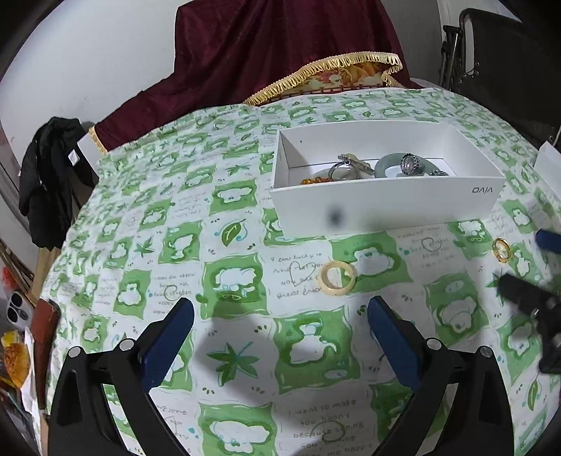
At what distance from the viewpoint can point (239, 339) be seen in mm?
114

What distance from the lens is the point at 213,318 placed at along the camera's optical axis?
0.124 meters

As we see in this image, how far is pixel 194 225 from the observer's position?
0.180 metres

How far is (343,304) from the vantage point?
116 mm

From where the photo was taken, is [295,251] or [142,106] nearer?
[295,251]

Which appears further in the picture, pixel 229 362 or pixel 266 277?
pixel 266 277

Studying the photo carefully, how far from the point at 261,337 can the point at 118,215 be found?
10.27 inches

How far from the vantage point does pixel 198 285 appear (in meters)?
0.141

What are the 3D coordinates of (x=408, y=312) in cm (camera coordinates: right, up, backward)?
(7.3, -4.3, -10.3)

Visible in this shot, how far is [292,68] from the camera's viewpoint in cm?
33.4

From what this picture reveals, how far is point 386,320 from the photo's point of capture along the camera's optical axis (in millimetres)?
87

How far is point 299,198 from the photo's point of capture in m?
0.125

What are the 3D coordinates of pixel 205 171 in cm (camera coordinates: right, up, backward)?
(-9.0, 8.0, -23.8)

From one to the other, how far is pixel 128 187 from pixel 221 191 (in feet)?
0.698

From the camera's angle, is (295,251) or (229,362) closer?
(229,362)

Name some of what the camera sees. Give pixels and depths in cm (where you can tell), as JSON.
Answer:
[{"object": "jade bangle", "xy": [389, 161]}, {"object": "cream ring", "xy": [337, 277]}, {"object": "white box", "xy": [385, 203], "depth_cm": 12.3}, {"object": "green-patterned tablecloth", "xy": [242, 280], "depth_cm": 13.7}, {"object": "black chair", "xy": [508, 52]}, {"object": "dark jacket", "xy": [48, 175]}]

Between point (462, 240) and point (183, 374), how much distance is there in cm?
21.2
